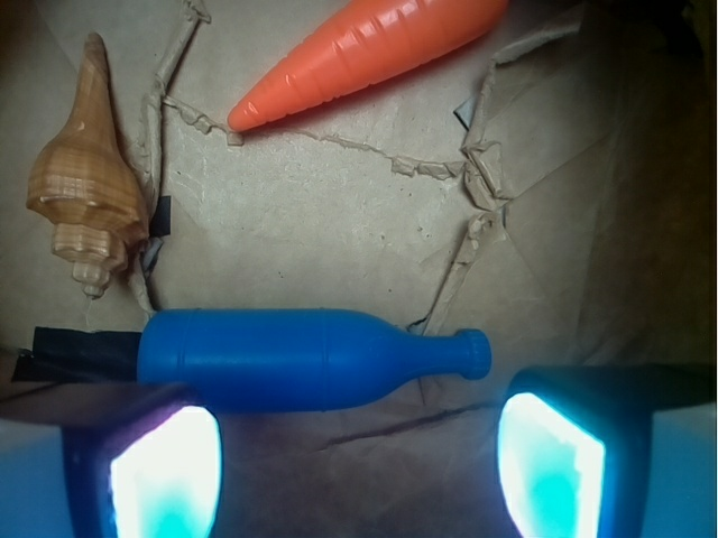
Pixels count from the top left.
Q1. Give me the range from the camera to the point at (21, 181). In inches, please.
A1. That's 4.7 in.

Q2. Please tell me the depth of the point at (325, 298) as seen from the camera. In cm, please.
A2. Estimated at 13.2 cm.

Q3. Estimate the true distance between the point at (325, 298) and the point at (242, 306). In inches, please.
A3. Just about 1.2 in.

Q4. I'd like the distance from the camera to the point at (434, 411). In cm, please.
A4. It's roughly 13.9 cm from the lens.

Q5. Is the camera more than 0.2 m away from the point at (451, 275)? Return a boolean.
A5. false

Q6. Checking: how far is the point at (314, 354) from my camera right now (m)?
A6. The point at (314, 354) sits about 0.109 m away.

